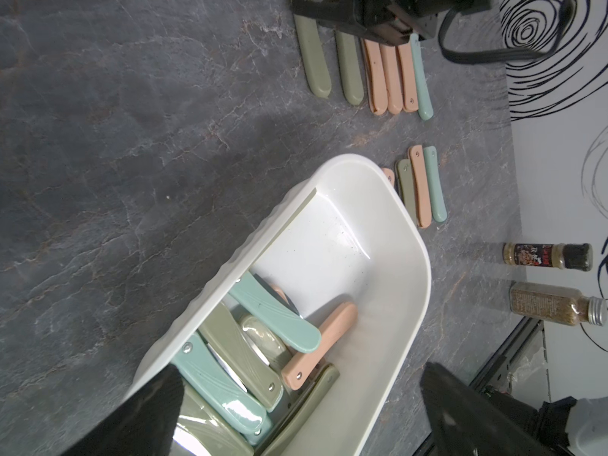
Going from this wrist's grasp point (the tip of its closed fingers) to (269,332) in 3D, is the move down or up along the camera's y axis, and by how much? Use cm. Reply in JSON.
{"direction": "down", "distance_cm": 2.7}

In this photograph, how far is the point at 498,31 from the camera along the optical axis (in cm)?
47.3

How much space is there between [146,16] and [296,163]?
14.4 centimetres

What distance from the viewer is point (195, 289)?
191 mm

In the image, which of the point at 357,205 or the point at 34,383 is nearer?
the point at 34,383

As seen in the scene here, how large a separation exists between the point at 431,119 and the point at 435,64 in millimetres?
75

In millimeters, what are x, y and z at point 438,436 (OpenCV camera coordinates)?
(45, 66, 85)

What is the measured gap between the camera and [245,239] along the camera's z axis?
21.1cm

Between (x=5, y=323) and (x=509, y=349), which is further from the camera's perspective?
(x=509, y=349)

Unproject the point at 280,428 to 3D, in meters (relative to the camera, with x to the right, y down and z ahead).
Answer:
(-0.020, 0.156, 0.211)

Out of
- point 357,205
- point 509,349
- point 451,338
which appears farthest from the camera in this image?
point 509,349

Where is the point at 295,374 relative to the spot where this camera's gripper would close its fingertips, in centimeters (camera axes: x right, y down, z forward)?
(-0.6, 6.1, 11.3)

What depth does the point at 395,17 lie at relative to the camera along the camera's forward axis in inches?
7.01

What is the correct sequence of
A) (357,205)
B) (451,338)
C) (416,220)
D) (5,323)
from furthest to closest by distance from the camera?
(451,338) → (416,220) → (357,205) → (5,323)

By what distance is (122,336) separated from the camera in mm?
166

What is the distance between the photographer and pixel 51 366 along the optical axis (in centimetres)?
14.7

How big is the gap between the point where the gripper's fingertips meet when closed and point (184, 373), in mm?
114

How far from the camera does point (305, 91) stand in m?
0.25

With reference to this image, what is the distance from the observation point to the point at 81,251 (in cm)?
15.5

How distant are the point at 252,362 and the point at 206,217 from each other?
4.29 inches

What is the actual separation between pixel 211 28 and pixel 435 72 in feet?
1.02

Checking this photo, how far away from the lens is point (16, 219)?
0.459 feet

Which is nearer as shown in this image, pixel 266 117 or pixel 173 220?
pixel 173 220

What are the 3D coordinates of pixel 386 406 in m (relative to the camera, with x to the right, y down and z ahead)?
(0.099, 0.200, 0.305)

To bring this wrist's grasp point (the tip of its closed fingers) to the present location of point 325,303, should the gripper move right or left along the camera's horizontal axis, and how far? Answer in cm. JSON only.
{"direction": "right", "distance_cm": 2.3}

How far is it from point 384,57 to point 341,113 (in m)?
0.09

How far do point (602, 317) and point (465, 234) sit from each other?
0.789 feet
